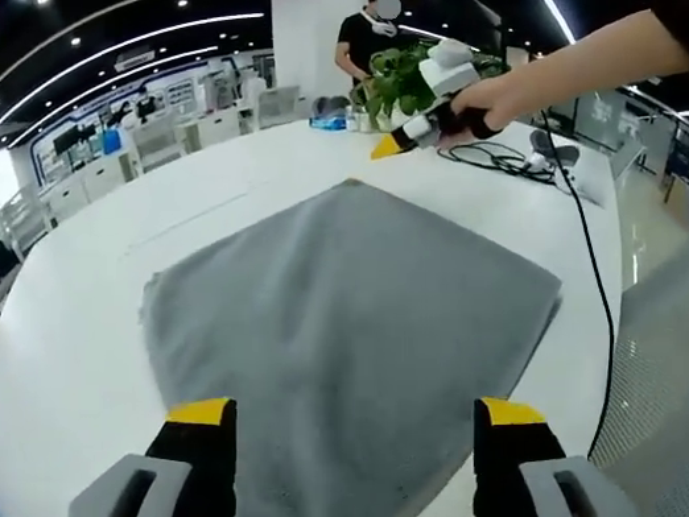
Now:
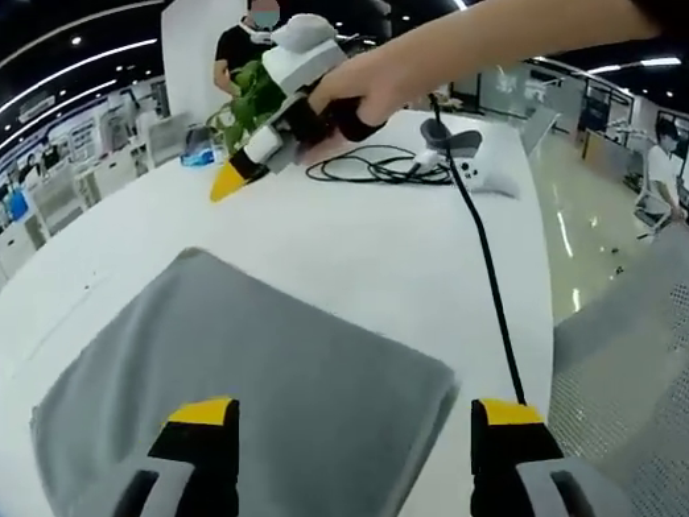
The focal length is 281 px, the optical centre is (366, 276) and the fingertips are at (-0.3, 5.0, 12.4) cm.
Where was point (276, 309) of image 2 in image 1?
[433, 227]
